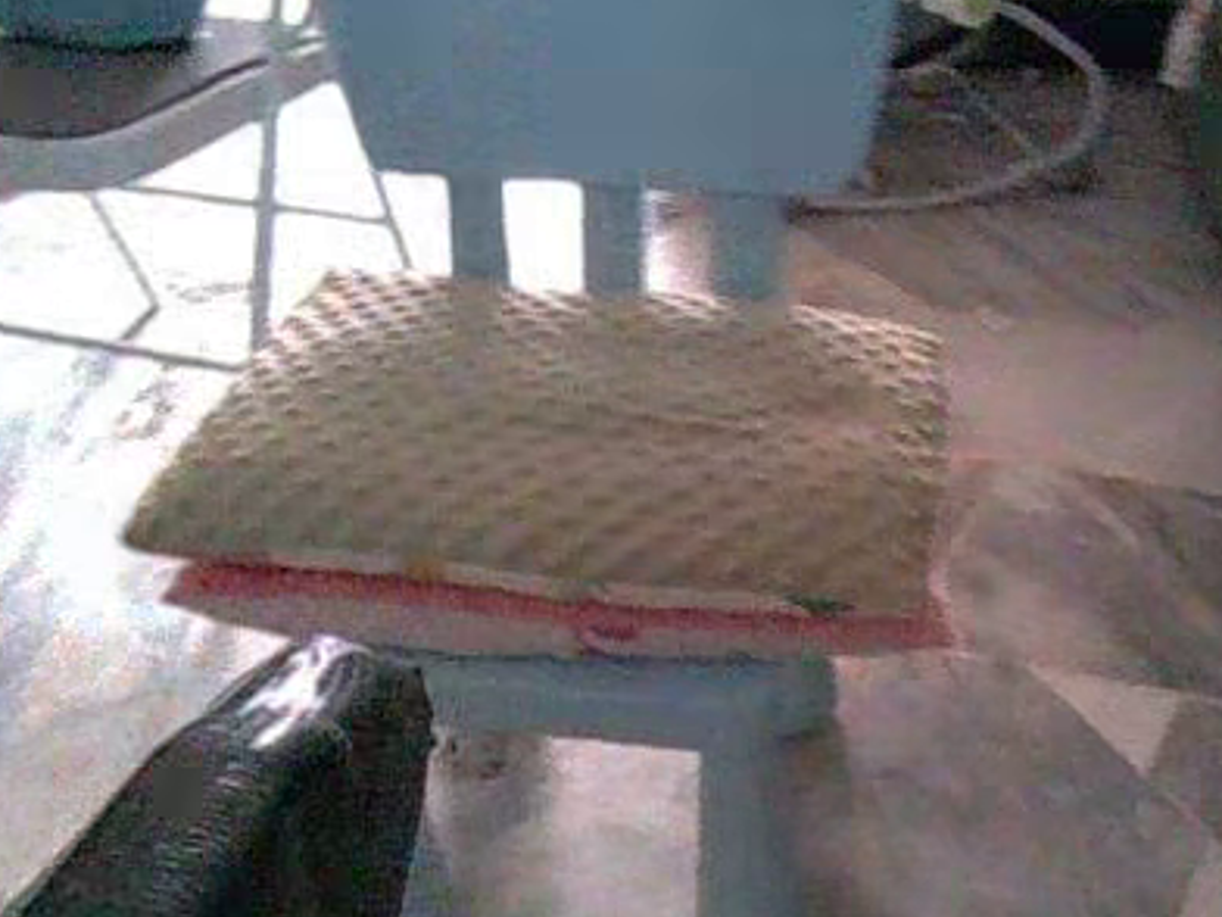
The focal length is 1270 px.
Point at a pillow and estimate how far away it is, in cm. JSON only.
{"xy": [609, 460], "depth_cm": 66.4}
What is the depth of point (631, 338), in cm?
75.3
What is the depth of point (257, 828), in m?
0.071
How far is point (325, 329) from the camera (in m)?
0.760
